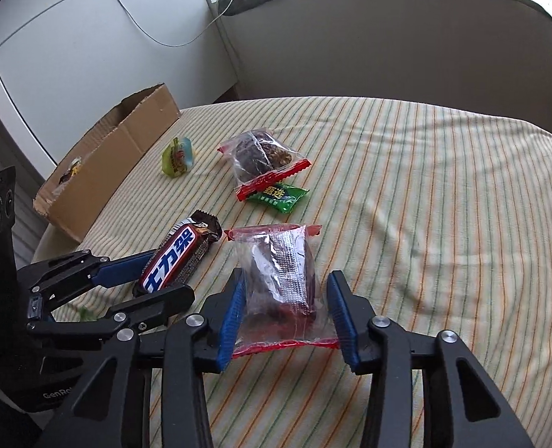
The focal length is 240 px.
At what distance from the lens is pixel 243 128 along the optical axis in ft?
0.803

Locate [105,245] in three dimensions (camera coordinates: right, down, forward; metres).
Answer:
(-0.174, 0.023, 0.198)

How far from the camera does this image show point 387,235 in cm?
13.0

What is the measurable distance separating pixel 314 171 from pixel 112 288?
19.4cm

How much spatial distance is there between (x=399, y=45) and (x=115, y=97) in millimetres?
690

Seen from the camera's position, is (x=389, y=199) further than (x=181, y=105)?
No

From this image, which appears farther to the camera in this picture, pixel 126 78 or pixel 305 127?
pixel 126 78

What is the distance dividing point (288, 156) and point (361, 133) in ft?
0.237

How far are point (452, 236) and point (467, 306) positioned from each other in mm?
45

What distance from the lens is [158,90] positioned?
0.895ft

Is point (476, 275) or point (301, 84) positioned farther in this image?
point (301, 84)

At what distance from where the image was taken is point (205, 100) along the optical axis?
2.100ft

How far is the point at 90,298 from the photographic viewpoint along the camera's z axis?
16.3 centimetres

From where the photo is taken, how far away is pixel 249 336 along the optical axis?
0.321 ft

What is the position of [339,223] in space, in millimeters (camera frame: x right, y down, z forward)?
(40, -1, 146)

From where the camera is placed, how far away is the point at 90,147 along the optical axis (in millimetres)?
322

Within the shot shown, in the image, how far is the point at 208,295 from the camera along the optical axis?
141 mm
